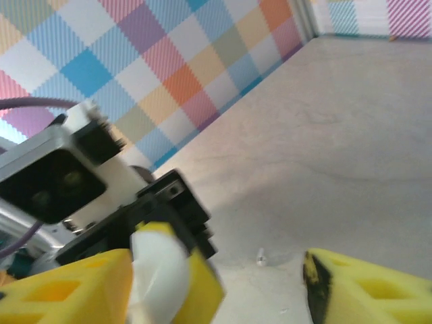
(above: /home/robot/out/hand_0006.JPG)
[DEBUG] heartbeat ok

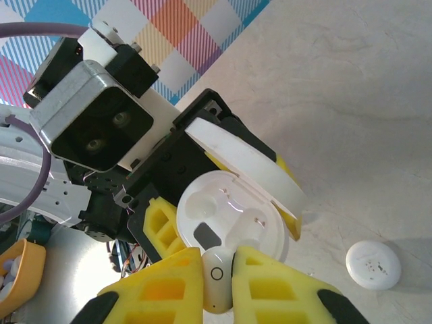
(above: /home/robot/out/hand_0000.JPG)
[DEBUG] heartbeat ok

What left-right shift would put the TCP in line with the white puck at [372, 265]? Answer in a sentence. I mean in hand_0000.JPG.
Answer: I'd say 16.1 cm right.
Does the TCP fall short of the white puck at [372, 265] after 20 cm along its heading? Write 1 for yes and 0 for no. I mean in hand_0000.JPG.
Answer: 0
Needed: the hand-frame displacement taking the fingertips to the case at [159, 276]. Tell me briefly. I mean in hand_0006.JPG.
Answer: About 2.2 cm left, 1.2 cm down and 0.4 cm forward.
